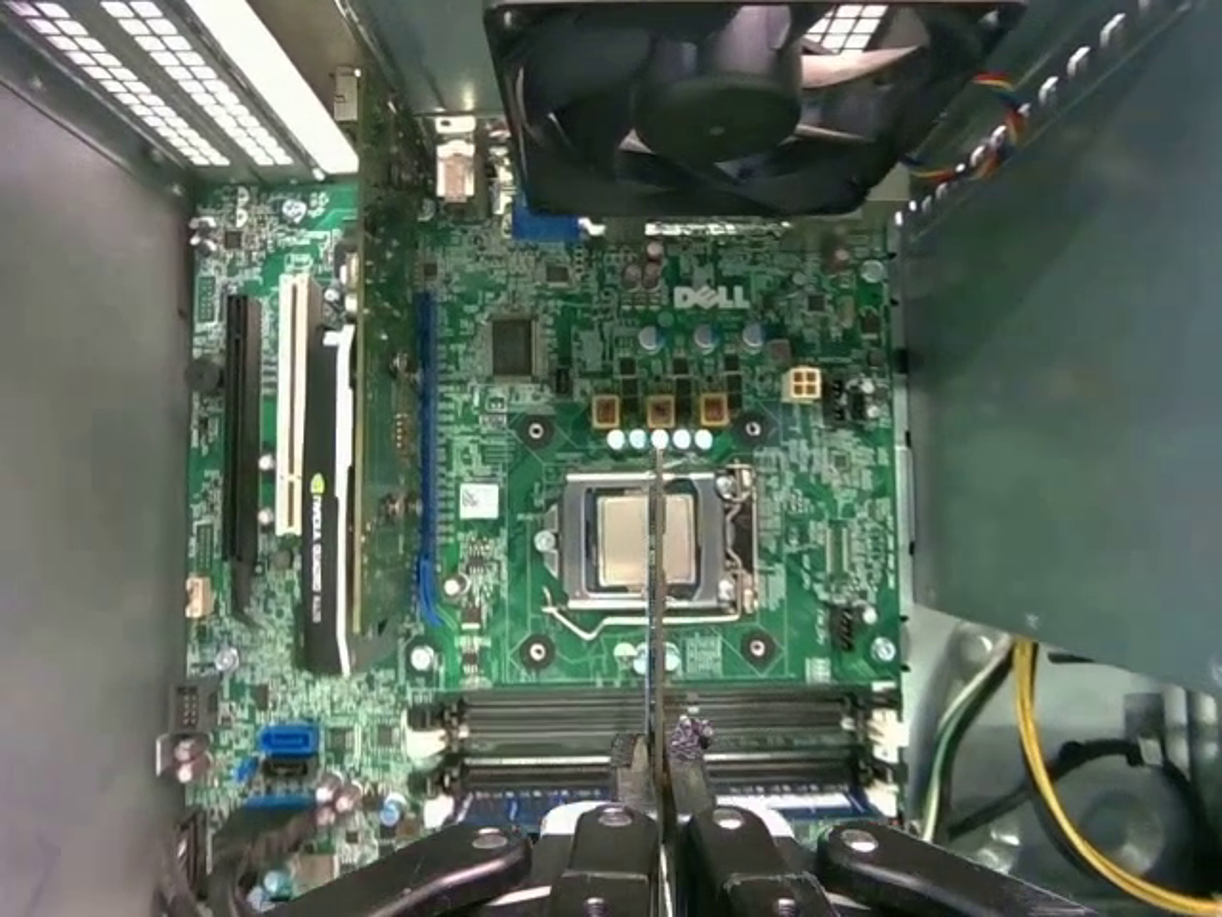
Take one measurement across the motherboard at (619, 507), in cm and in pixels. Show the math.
Real span ≈ 24.4 cm
Edge pixels: (189, 507), (894, 507)
Apparent span = 894 - 189 = 705 px
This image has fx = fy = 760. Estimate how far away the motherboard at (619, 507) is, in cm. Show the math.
Distance from the camera = focal length * real span / apparent span = 760 * 24.4 / 705 = 26.3 cm
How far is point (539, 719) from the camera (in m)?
0.25
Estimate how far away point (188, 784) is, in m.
0.25
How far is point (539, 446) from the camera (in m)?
0.26
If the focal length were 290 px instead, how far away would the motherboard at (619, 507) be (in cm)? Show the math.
Distance from the camera = focal length * real span / apparent span = 290 * 24.4 / 705 = 10.0 cm
